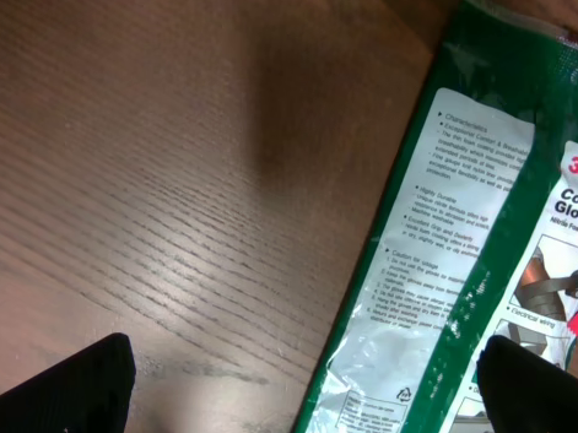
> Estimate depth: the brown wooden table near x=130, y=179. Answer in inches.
About 7.7 in.
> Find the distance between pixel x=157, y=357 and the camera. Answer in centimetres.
It's about 21.6 cm away.
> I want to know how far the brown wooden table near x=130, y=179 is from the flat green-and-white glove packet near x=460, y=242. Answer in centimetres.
I'd say 16.4 cm.
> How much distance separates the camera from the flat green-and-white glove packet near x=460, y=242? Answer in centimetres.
Estimated at 19.2 cm.
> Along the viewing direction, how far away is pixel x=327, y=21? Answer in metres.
The depth is 0.182 m.
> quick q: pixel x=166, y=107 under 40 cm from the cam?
Yes
